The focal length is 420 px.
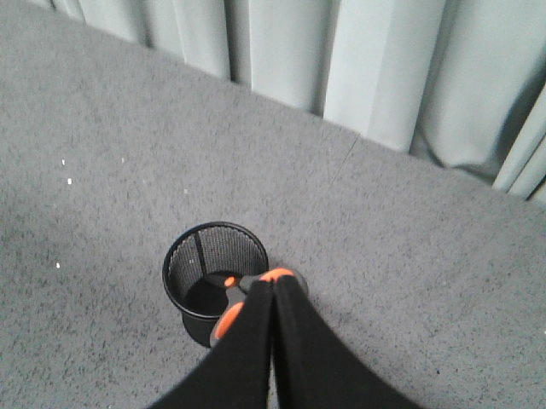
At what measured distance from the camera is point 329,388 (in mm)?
64

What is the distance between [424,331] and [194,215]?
0.280m

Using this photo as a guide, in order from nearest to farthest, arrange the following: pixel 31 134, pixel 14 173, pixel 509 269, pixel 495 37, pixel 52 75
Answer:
pixel 495 37
pixel 509 269
pixel 14 173
pixel 31 134
pixel 52 75

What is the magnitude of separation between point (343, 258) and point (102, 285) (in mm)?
259

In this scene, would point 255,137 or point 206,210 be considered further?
point 255,137

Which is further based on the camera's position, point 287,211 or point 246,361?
point 287,211

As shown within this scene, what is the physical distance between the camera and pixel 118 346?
403 millimetres

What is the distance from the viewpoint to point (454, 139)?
55.7 cm

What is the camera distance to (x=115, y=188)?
1.674 feet

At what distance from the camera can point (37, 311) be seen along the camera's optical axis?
420mm

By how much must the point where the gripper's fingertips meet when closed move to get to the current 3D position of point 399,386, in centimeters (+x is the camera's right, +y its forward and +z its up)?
(11.5, 27.7, -14.7)

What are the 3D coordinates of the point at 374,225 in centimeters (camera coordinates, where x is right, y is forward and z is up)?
(11.6, 49.6, -3.5)

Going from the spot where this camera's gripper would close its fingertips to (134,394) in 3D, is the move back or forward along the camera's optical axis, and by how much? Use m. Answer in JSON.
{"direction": "forward", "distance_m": 0.263}

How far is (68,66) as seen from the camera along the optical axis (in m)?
0.632

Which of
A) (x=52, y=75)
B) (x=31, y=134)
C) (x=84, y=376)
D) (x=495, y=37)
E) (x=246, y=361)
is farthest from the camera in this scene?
(x=52, y=75)

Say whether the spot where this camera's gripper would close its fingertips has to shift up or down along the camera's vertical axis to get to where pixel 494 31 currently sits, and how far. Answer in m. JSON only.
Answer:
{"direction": "up", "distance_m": 0.199}

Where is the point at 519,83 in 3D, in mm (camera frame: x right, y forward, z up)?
(261, 452, 120)

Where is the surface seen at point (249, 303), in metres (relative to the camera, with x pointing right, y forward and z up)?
(-0.006, 0.096, -0.025)

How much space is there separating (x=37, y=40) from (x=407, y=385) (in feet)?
2.310

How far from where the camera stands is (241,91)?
0.615 meters

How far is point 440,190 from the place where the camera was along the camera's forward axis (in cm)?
52.8

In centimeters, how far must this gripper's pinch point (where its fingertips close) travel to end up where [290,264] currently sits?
34.8

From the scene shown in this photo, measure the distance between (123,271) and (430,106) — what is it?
1.367ft

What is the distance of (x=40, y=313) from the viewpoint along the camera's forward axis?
0.419 meters

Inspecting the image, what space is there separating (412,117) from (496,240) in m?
0.177

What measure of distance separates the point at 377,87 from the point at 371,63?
2.9 cm

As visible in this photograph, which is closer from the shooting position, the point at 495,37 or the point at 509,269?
the point at 495,37
